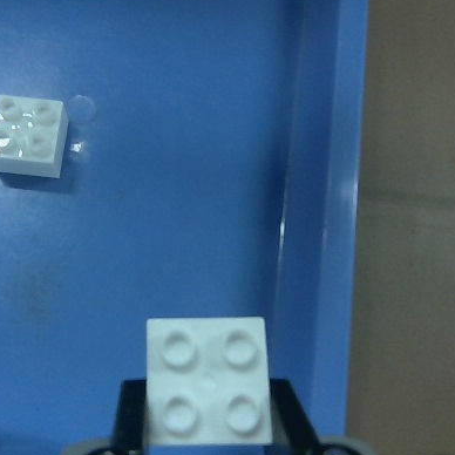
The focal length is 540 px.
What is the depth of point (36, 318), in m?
0.244
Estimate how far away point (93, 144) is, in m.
0.270
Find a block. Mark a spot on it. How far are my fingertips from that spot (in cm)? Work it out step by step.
Where the fingertips would meet: pixel (206, 417), depth ≈ 16.0 cm
Block: pixel (208, 381), depth ≈ 13.9 cm
Forward = object depth - fingertip depth = 13.9 - 16.0 = -2.1 cm
Right of the fingertips ≈ -0.1 cm
Down from the fingertips ≈ -1.7 cm
Distance = √(forward² + right² + down²) = √((-2.1)² + (-0.1)² + (-1.7)²) = 2.7 cm
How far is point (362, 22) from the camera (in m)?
0.263
